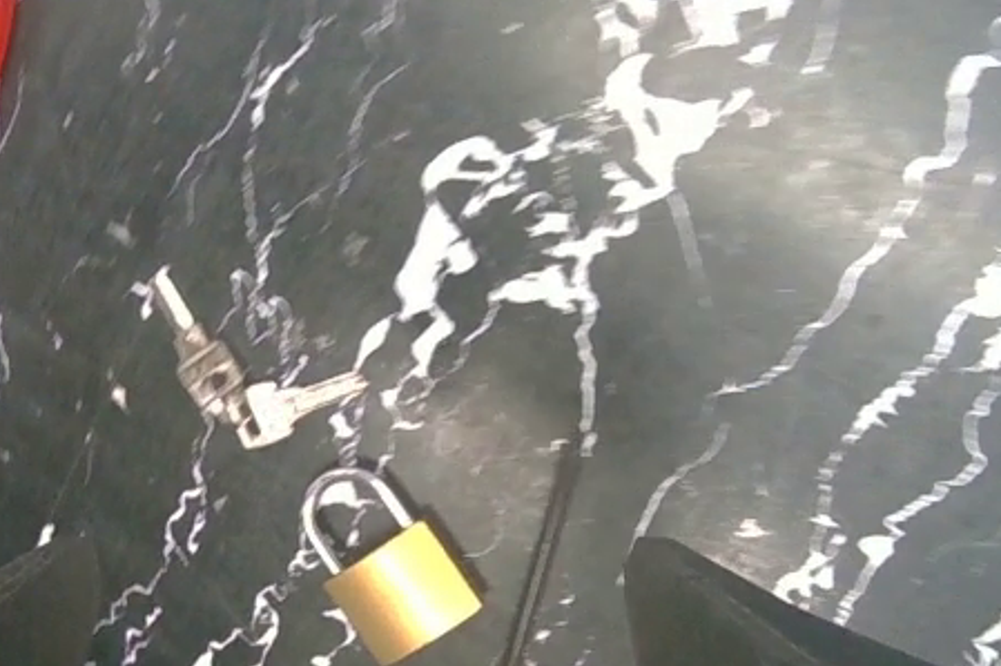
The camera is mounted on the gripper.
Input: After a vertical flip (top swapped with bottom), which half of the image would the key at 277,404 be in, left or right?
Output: left
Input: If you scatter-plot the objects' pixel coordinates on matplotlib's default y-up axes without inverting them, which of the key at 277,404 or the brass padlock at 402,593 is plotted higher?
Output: the brass padlock
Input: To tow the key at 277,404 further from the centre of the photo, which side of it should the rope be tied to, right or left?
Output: left
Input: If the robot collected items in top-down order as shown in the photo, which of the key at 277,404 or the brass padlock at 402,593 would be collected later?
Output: the brass padlock
